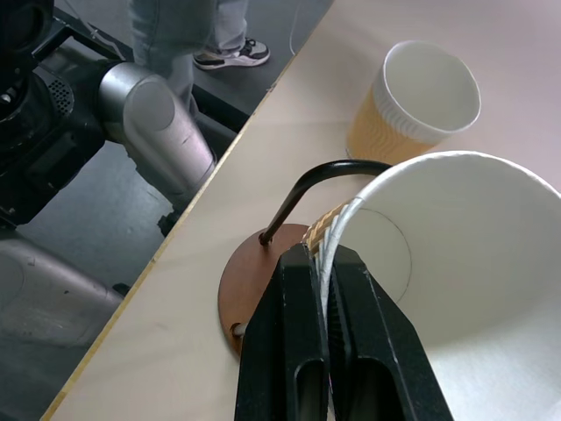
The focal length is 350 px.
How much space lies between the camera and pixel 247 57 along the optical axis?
119.7 centimetres

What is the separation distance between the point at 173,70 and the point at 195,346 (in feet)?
2.259

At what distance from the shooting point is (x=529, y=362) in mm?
105

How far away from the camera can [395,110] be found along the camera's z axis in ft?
0.738

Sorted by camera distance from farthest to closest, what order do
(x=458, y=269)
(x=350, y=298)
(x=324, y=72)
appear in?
(x=324, y=72)
(x=458, y=269)
(x=350, y=298)

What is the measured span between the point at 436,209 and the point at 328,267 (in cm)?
5.9

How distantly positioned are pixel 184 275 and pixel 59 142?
194 mm

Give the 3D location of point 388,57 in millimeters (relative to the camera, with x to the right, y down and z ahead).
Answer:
(77, -104, 233)

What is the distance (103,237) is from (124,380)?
0.797 metres

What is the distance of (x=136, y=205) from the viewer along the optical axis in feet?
3.166

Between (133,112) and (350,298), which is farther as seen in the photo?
(133,112)

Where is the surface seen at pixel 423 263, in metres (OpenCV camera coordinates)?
(0.062, 0.022, 0.144)

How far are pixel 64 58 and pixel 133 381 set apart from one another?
3.631ft

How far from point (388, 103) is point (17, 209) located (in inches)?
13.45

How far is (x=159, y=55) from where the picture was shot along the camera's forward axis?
2.356ft

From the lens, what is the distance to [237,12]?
99.9 centimetres

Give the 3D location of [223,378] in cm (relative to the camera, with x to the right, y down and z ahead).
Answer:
(-3.4, 10.7, 22.0)

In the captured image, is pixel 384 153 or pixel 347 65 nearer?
pixel 384 153

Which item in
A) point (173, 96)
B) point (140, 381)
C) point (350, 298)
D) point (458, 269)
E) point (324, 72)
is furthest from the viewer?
point (173, 96)

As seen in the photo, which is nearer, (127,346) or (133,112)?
(127,346)

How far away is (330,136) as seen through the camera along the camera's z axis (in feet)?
0.994

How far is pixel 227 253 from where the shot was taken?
0.814 feet

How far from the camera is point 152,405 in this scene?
0.207 m
